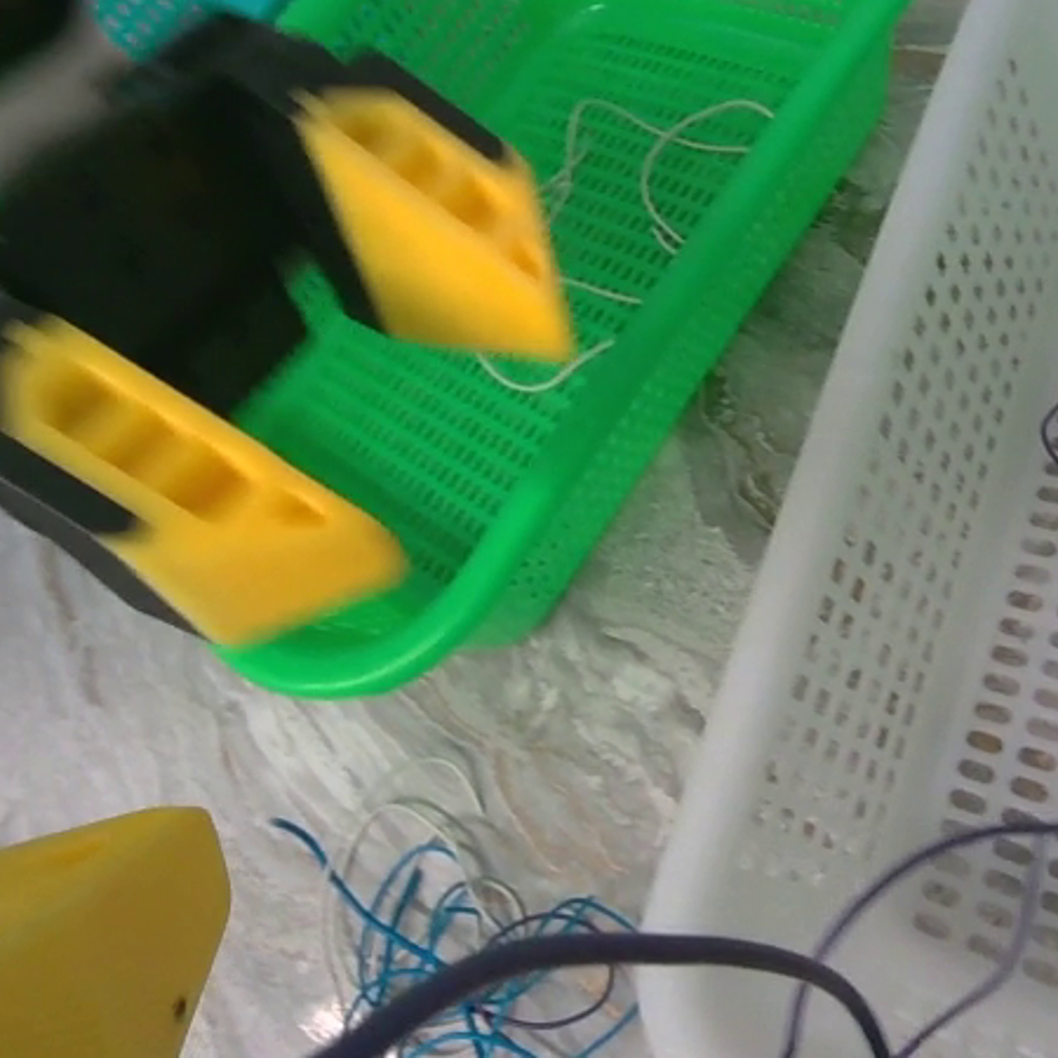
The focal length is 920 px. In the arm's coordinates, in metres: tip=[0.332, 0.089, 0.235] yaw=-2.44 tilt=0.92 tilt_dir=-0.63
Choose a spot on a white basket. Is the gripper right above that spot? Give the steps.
White basket: at (974, 645)
Where the gripper would land: (890, 898)
Gap right in the image ≈ 0.036 m
Gap up in the image ≈ 0.075 m
Image right, in the arm's axes = (cos(yaw), sin(yaw)) = (cos(-2.44), sin(-2.44)) = (-0.764, -0.645)
Image up, in the arm's axes = (-sin(yaw), cos(yaw)) = (0.645, -0.764)
Move = gap right * image right + gap up * image up = 0.036 * (-0.764, -0.645) + 0.075 * (0.645, -0.764) = (0.021, -0.081) m
Target = tip + move = (0.332, 0.089) + (0.021, -0.081) = (0.353, 0.008) m
Distance to move = sqrt(0.021^2 + (-0.081)^2) = 0.084 m
Lined up (within 0.02 m)? 0.084 >= 0.02, so no
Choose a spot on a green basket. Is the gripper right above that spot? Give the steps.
Green basket: at (342, 412)
Where the gripper would land: (890, 898)
Gap right in the image ≈ -0.228 m
Gap up in the image ≈ 0.215 m
Image right, in the arm's axes = (cos(yaw), sin(yaw)) = (cos(-2.44), sin(-2.44)) = (-0.764, -0.645)
Image up, in the arm's axes = (-sin(yaw), cos(yaw)) = (0.645, -0.764)
Move = gap right * image right + gap up * image up = -0.228 * (-0.764, -0.645) + 0.215 * (0.645, -0.764) = (0.313, -0.017) m
Target = tip + move = (0.332, 0.089) + (0.313, -0.017) = (0.645, 0.072) m
Distance to move = sqrt(0.313^2 + (-0.017)^2) = 0.313 m
Lined up (within 0.02 m)? 0.313 >= 0.02, so no
